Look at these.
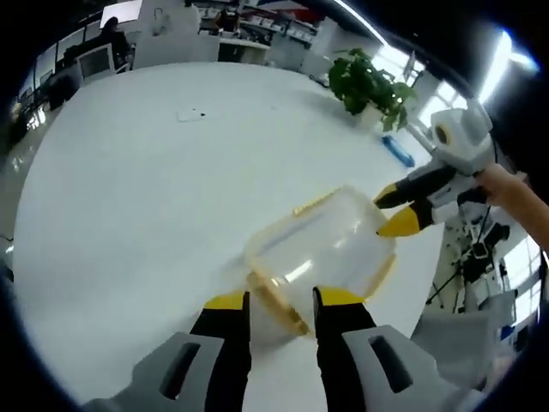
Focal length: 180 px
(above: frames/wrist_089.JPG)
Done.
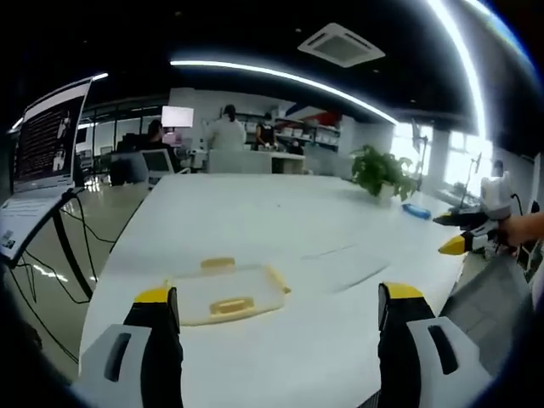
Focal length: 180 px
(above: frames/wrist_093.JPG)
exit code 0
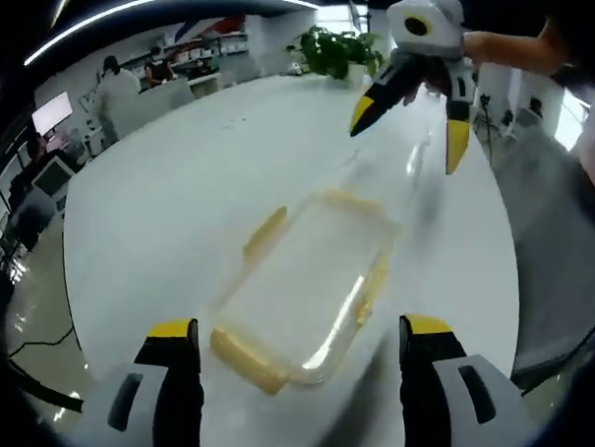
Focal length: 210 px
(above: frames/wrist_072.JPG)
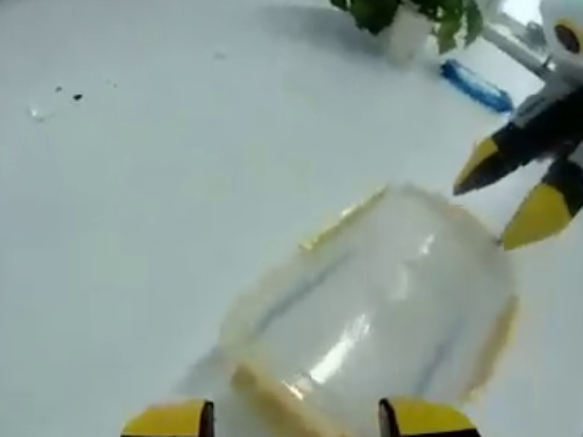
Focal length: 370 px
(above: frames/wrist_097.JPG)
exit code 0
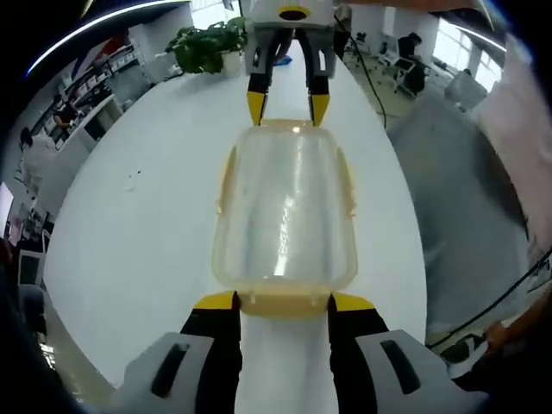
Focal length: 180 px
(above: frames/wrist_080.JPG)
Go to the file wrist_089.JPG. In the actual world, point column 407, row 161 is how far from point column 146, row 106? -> 90.6 centimetres
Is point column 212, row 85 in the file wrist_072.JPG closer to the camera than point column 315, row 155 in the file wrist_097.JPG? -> no
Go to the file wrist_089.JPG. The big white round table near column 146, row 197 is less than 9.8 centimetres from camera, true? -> no
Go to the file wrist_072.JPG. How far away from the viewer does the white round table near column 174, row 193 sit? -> 27.2 centimetres
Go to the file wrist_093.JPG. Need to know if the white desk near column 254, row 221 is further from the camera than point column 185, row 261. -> yes
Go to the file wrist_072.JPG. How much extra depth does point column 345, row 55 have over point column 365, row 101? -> 40.8 centimetres
